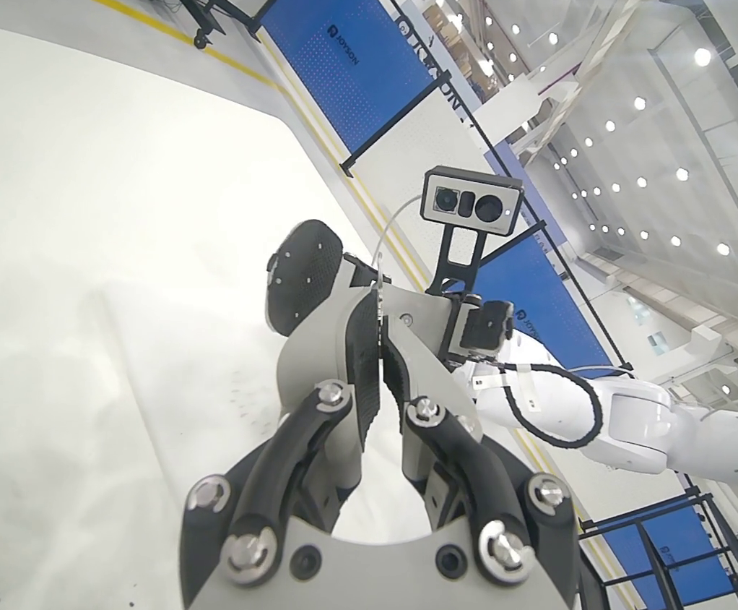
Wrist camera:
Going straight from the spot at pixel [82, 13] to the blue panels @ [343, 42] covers 2.03 metres.
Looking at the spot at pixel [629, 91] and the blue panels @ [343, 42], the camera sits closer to the blue panels @ [343, 42].
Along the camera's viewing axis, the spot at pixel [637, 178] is 5.19 metres out.
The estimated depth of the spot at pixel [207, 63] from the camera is 2.13 metres.
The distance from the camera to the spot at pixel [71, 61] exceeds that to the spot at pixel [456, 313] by 0.11 metres.
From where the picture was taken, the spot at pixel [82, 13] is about 1.43 metres away.
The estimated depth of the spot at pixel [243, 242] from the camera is 0.41 metres.
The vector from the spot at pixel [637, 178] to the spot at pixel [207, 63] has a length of 6.08 metres.
